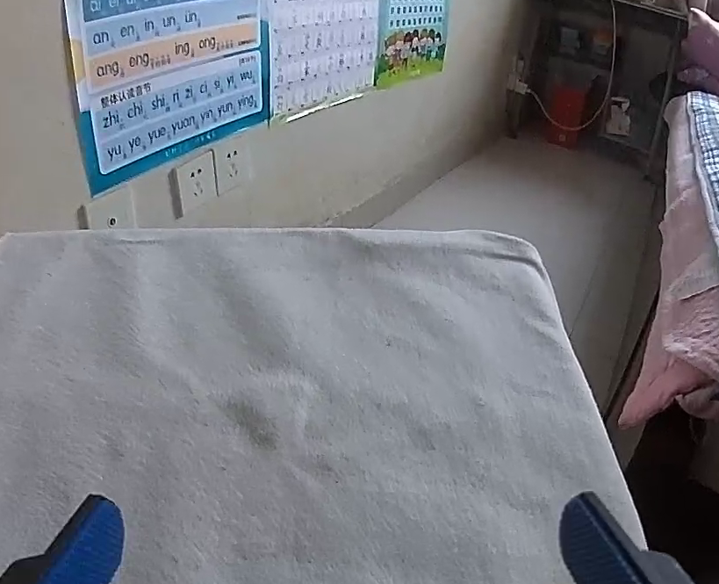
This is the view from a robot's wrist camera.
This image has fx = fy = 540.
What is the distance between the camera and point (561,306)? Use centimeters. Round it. Approximately 122 centimeters.
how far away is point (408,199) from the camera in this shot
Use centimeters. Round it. Approximately 162 centimeters.
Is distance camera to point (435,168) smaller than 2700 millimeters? Yep.
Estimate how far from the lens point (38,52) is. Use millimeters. Approximately 533 millimeters.
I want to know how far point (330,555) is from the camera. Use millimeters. Approximately 242 millimeters.
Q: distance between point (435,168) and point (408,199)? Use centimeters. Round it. Approximately 19 centimeters.
